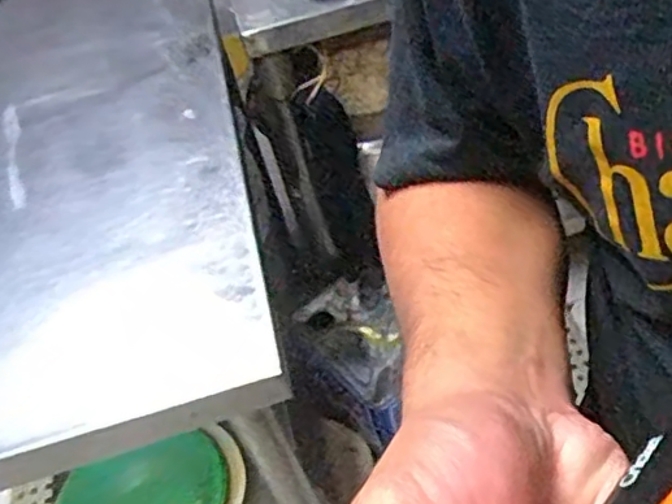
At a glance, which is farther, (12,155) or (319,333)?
(319,333)

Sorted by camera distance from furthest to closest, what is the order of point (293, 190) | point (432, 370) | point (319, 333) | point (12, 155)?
point (319, 333)
point (293, 190)
point (12, 155)
point (432, 370)

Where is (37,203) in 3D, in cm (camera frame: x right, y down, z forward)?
(-27.3, -4.6, 74.9)

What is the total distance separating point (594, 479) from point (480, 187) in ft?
0.562

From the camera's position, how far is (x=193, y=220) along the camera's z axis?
70.0 centimetres

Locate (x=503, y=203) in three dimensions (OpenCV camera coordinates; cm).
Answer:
(7.7, -2.2, 33.4)

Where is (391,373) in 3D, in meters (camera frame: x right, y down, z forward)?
(0.089, 0.185, 1.153)

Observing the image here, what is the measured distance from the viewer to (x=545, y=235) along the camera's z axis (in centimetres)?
32.7

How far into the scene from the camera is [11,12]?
1073 millimetres

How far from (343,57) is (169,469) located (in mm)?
671

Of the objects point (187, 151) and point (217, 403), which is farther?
point (187, 151)

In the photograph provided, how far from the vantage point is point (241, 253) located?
656mm

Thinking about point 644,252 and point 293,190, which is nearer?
point 644,252

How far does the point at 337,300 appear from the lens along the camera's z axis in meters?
1.284

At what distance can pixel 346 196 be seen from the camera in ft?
3.917

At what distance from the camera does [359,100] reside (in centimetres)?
122.2

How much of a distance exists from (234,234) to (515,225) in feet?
1.266

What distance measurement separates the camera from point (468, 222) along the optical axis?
321 mm

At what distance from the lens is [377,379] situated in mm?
1147

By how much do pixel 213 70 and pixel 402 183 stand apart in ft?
1.786

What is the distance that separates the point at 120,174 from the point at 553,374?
0.599 m

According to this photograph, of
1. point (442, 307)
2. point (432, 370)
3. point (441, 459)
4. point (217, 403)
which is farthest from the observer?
point (217, 403)

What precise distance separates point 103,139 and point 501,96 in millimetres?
583
